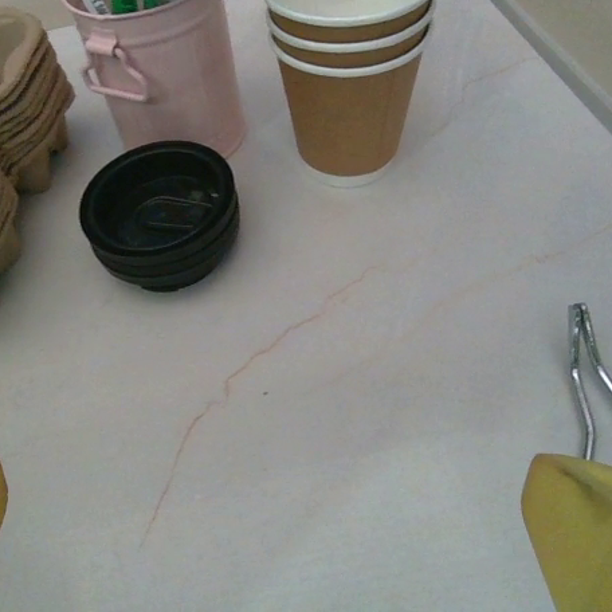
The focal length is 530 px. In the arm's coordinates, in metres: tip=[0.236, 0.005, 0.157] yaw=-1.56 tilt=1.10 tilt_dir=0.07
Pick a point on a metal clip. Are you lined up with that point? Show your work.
Metal clip: at (576, 334)
Going straight down, the gripper lands at: (303, 586)
Gap right in the picture ≈ 0.132 m
Gap up in the picture ≈ 0.100 m
Picture right, in the arm's axes = (cos(yaw), sin(yaw)) = (cos(-1.56), sin(-1.56)) = (0.011, -1.000)
Picture up, in the arm's axes = (-sin(yaw), cos(yaw)) = (1.000, 0.011)
Move = gap right · picture right + gap up · picture up = 0.132 · (0.011, -1.000) + 0.100 · (1.000, 0.011) = (0.101, -0.131) m
Target = tip + move = (0.236, 0.005) + (0.101, -0.131) = (0.337, -0.126) m
Length of the move = √(0.101² + (-0.131)²) = 0.165 m
Lined up (within 0.02 m)? 0.165 ≥ 0.02, so no
